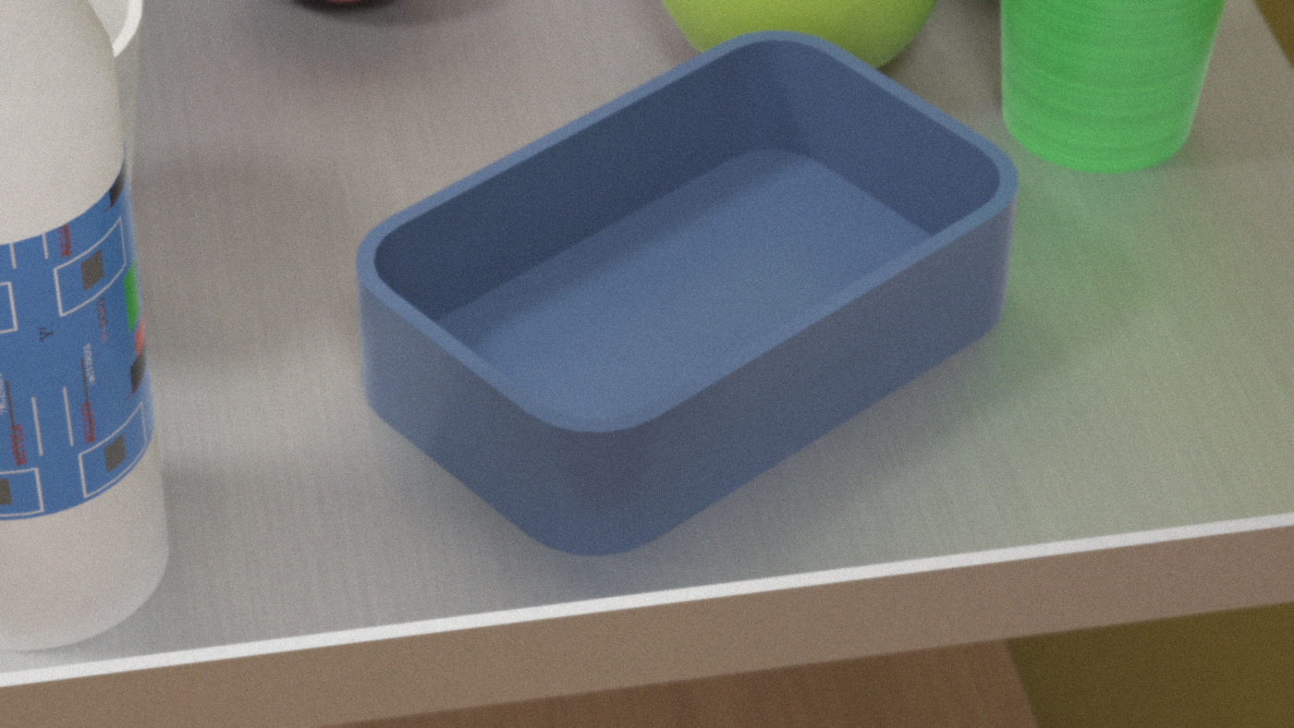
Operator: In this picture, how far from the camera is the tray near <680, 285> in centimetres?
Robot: 83.3 centimetres
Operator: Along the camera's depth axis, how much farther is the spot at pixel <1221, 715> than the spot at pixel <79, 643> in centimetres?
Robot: 82.0 centimetres
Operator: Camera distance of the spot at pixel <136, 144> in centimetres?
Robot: 87.9 centimetres
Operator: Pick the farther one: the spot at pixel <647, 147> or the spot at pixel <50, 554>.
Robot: the spot at pixel <647, 147>
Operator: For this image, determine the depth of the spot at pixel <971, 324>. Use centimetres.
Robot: 81.7 centimetres
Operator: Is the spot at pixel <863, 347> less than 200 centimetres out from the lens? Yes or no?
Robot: yes
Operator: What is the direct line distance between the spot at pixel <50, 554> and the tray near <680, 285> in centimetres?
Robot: 18.9 centimetres
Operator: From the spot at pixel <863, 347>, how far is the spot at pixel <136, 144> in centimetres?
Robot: 21.5 centimetres
